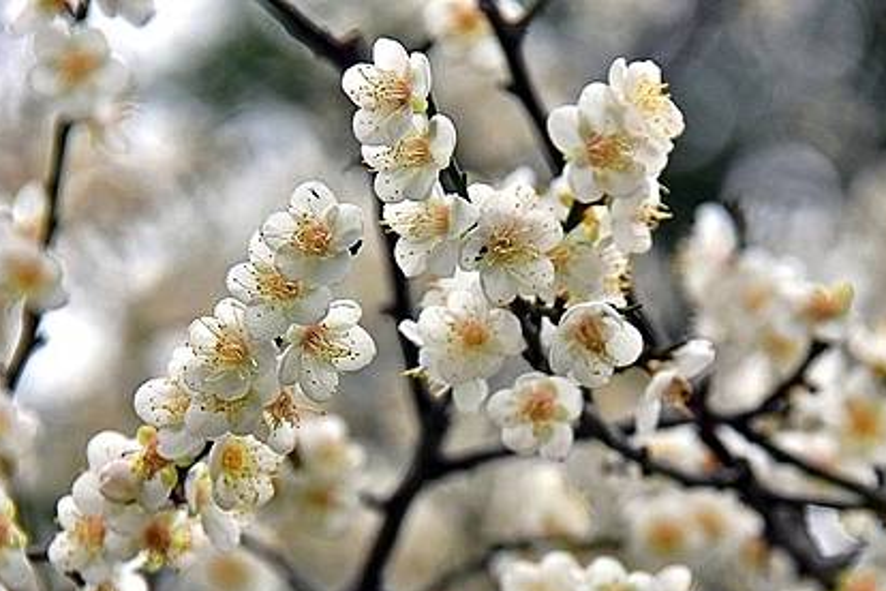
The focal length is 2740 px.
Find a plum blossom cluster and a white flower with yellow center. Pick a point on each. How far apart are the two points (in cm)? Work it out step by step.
Plum blossom cluster: at (217, 418), depth ≈ 59.1 cm
White flower with yellow center: at (465, 341), depth ≈ 60.6 cm
Gap across the image ≈ 5.6 cm
Depth gap = 60.6 − 59.1 = 1.5 cm
Total distance = √(gap across the image² + depth gap²) = √(5.6² + 1.5²) = 5.8 cm
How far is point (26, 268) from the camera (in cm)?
71.4
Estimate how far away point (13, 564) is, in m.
0.651
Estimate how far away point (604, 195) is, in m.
0.614
